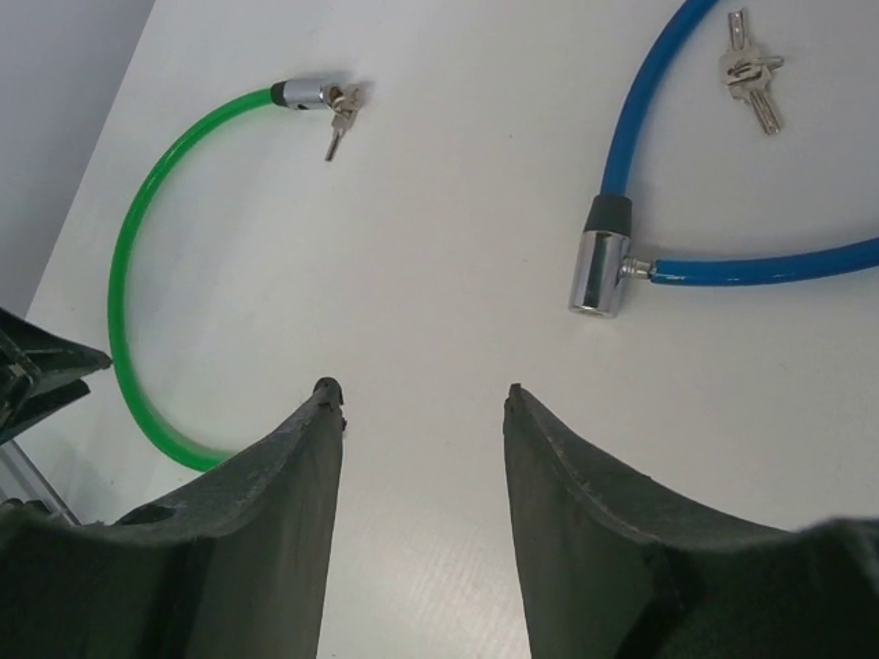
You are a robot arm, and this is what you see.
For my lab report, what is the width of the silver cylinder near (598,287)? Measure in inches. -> About 0.9 inches.
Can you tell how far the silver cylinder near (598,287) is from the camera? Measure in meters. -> About 0.287 meters.
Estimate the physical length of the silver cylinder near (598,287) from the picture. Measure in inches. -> About 1.6 inches.
